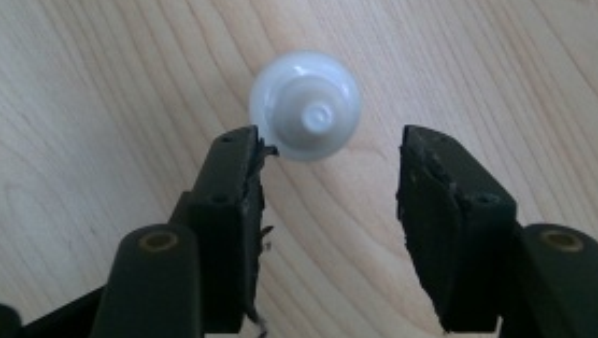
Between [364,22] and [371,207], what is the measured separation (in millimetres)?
69

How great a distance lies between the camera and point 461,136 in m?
0.177

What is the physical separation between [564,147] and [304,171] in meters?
0.101

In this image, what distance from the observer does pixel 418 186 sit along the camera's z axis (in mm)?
95

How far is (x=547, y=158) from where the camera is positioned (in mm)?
181

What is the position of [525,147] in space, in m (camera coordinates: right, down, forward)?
(0.087, -0.008, 0.179)

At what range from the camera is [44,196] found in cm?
17.2

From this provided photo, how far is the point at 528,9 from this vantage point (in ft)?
0.555

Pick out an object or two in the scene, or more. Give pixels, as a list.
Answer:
- bottle (306, 108)

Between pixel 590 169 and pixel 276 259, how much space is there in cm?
12.7

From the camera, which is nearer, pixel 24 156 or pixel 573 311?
pixel 573 311

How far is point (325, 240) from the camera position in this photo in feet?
0.596

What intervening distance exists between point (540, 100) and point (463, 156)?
0.107 m

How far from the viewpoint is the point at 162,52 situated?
0.539 feet

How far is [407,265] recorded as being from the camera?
186 mm

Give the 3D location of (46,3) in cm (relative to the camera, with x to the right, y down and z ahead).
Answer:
(-8.8, -5.8, 15.9)

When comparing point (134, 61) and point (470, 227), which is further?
point (134, 61)

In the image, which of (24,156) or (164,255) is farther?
(24,156)
